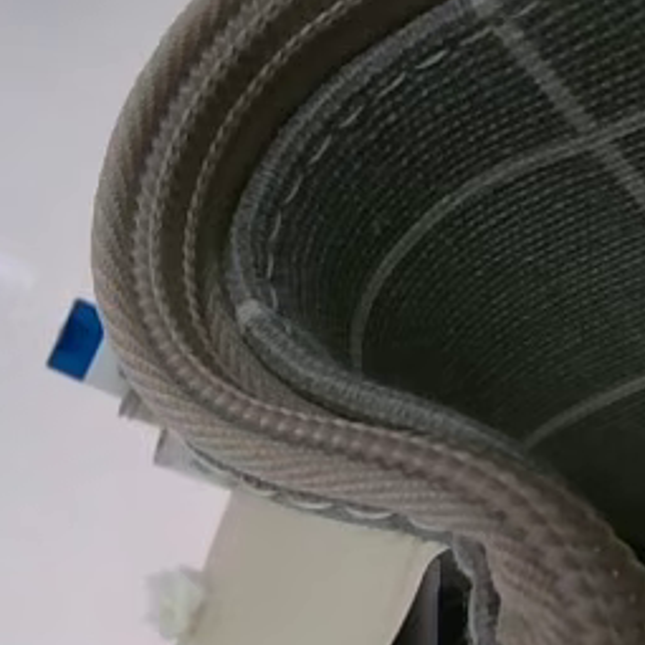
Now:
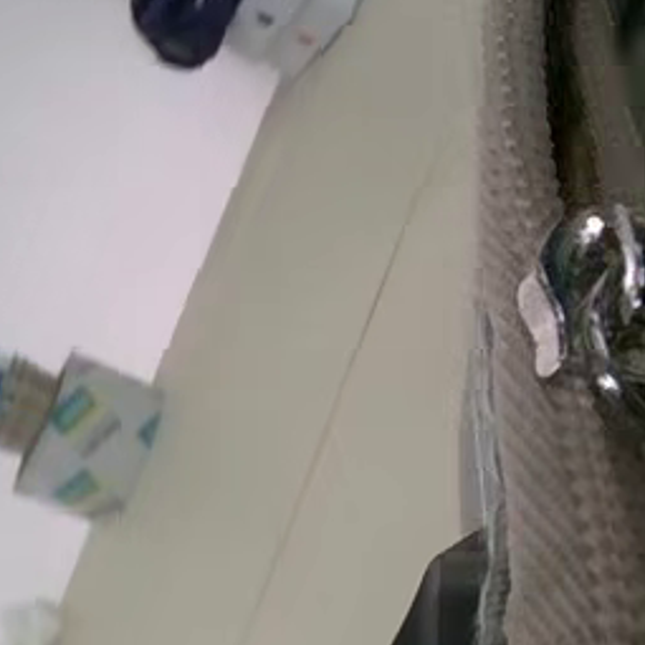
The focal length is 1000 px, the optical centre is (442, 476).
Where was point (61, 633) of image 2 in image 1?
[206, 600]
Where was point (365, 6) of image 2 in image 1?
out of view
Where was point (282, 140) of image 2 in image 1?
hidden
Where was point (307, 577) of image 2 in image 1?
hidden
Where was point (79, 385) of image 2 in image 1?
hidden
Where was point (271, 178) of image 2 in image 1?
hidden
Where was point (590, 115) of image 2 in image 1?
moved
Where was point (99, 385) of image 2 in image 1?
hidden
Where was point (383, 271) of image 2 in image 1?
hidden
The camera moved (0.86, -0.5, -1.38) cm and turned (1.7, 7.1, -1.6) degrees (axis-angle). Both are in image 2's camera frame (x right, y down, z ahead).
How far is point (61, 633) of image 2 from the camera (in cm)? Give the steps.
In image 1: (206, 600)
Lens distortion: small
Corrected for the turn = (206, 600) rotated by (-1.7, -7.1, 1.6) degrees = (65, 627)
Shift in y = 627 − 633 = -6 px, too small to triangulate
Depth ≈ 58.7 cm
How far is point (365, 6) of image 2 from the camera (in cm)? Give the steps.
In image 1: out of view, so can't triangulate
Depth ≈ 54.1 cm
